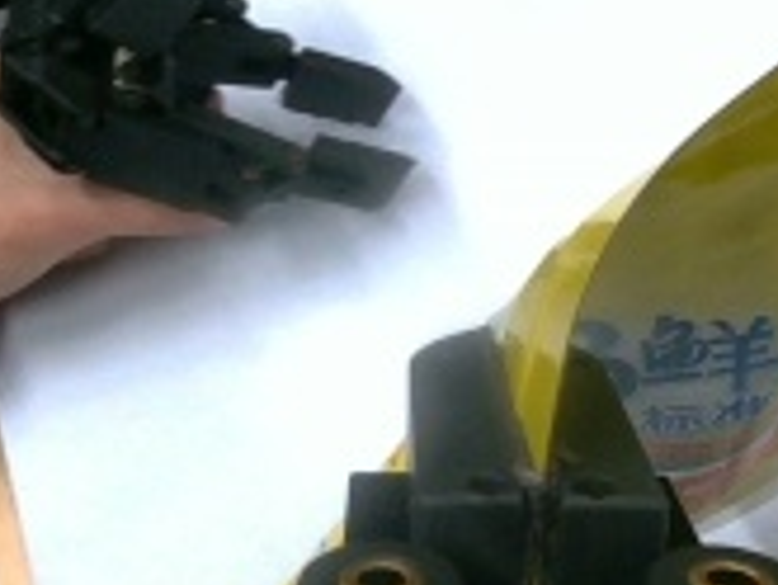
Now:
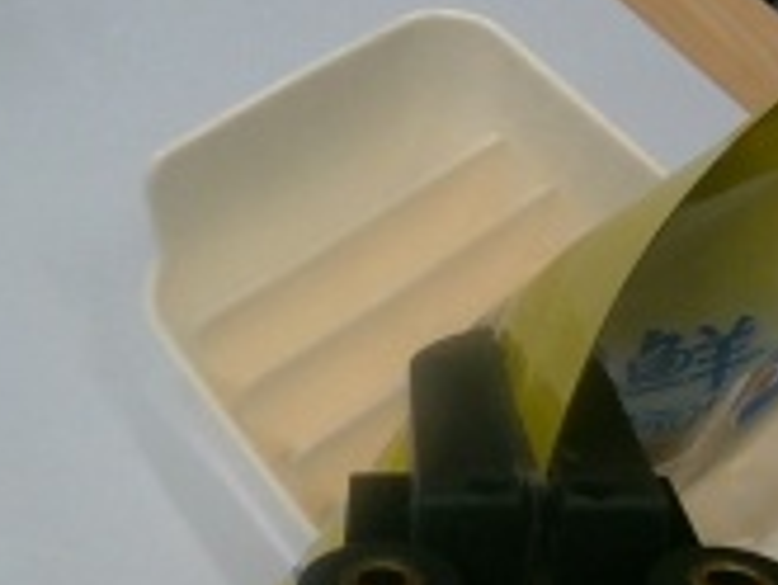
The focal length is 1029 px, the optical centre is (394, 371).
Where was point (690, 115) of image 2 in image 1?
out of view
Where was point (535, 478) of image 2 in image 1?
on the gripper
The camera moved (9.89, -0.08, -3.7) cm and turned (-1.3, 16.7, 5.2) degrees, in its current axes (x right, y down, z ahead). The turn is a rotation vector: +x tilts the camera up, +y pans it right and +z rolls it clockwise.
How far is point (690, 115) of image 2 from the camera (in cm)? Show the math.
In image 1: out of view, so can't triangulate
Estimated depth ≈ 44.2 cm
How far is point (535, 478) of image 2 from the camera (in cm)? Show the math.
In image 1: it moves with the camera, so can't triangulate
Estimated depth ≈ 8.5 cm
